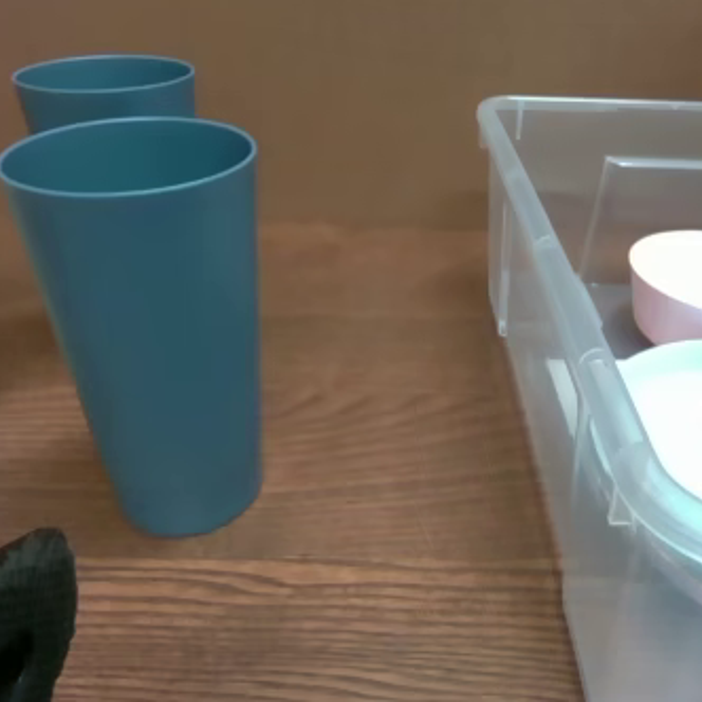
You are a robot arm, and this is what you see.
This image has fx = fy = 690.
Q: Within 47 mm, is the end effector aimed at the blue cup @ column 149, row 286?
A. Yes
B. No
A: B. No
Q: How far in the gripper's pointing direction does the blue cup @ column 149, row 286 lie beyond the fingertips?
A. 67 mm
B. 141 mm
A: B. 141 mm
